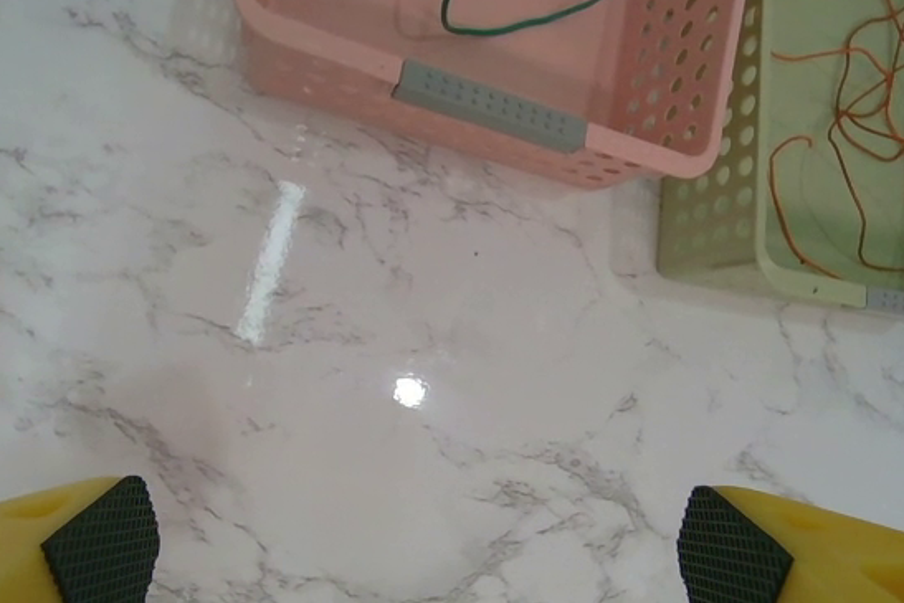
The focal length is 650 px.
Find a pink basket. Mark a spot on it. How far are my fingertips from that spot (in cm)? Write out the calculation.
Where the fingertips would meet: at (419, 519), depth ≈ 9.5 cm
Pink basket: at (600, 96), depth ≈ 35.5 cm
Ahead = object depth - fingertip depth = 35.5 - 9.5 = 26.0 cm
Right of the fingertips ≈ 10.4 cm
Down from the fingertips ≈ -15.2 cm
Total distance = √(ahead² + right² + down²) = √(26.0² + 10.4² + (-15.2)²) = 31.9 cm
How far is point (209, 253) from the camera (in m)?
0.295
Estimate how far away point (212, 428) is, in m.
0.291
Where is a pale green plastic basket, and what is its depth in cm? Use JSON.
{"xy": [721, 240], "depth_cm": 30.7}
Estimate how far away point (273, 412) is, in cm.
29.9
